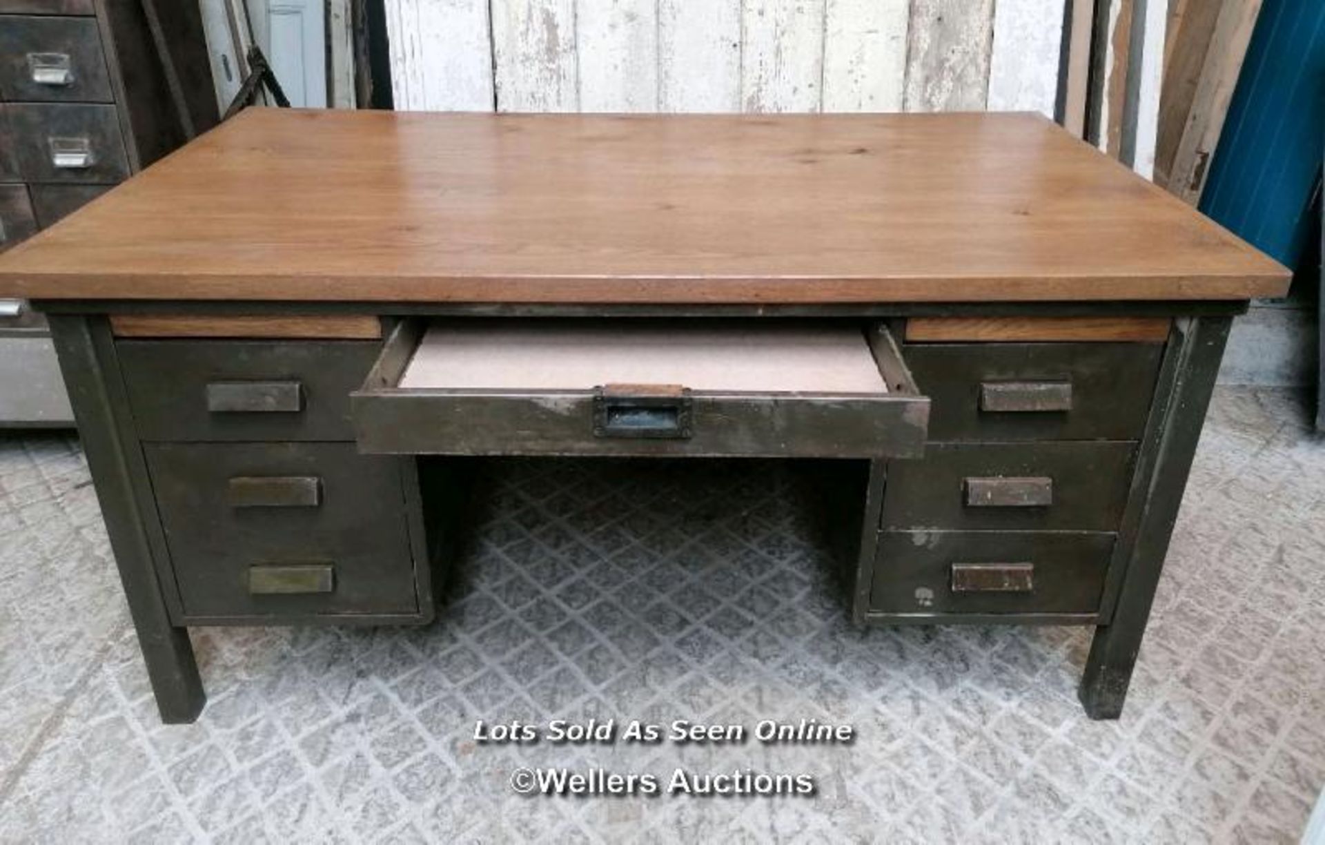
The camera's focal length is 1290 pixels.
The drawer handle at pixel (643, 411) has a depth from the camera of 5.1ft.
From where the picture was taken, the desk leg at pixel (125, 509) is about 5.9ft away.
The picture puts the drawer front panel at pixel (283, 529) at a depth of 6.0ft.
